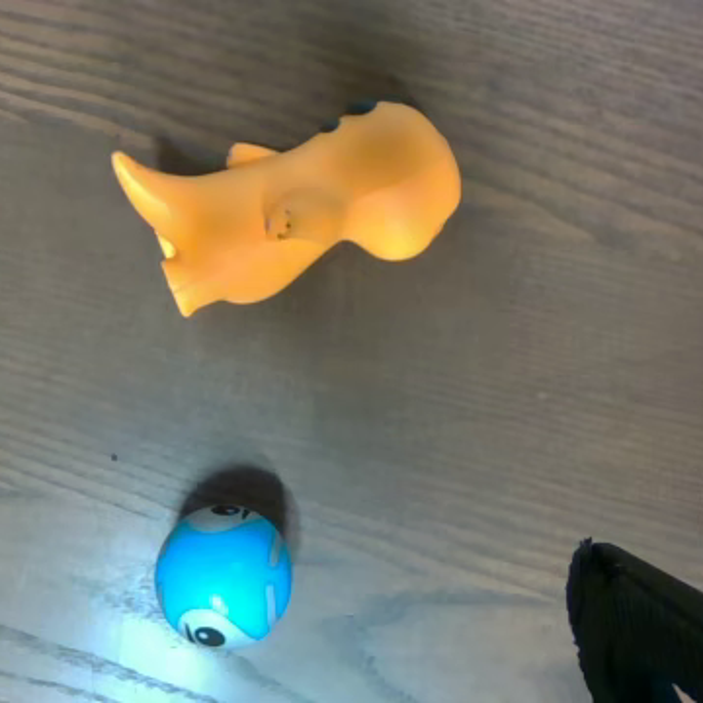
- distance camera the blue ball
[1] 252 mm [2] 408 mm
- 1
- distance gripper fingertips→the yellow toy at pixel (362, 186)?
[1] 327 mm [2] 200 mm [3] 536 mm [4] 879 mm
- 2
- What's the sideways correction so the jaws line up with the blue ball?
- left by 16 mm
